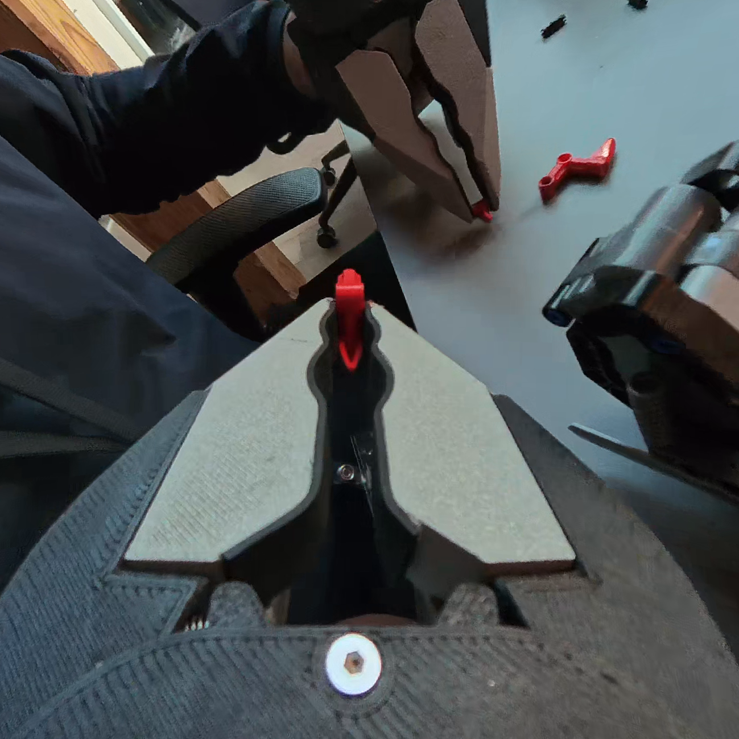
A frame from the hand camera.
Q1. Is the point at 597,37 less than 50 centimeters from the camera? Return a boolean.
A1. true

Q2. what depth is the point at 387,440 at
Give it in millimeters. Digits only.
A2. 85

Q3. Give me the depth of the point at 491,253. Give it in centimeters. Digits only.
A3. 22.4

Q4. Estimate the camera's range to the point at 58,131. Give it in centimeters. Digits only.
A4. 30.6

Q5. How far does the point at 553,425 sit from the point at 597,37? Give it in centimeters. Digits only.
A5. 25.6

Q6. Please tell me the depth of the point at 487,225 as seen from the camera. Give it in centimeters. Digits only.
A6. 23.5

